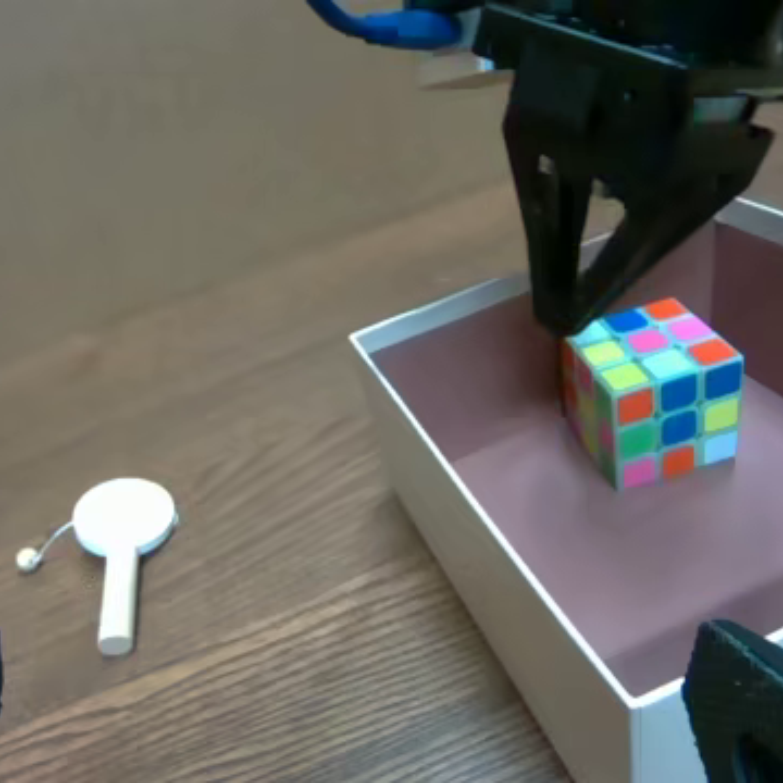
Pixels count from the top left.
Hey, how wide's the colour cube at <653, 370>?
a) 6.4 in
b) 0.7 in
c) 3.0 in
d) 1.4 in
c
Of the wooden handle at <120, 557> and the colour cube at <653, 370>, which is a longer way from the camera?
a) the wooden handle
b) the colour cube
a
